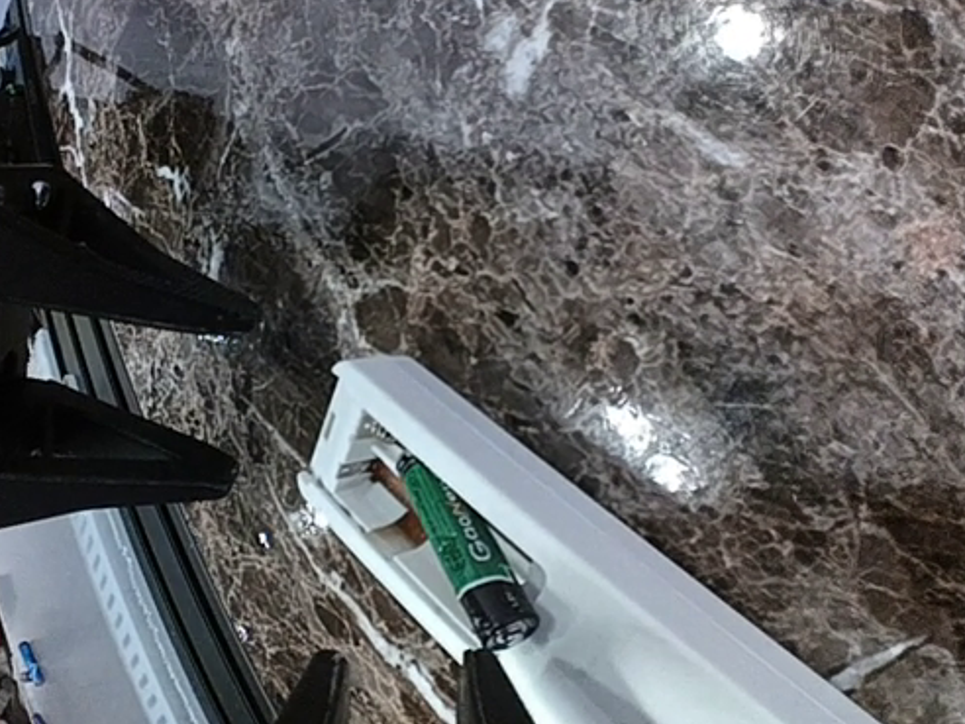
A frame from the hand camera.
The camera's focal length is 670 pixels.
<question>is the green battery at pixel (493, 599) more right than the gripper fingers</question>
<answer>yes</answer>
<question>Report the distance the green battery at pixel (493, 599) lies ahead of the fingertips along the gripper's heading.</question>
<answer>1 centimeter</answer>
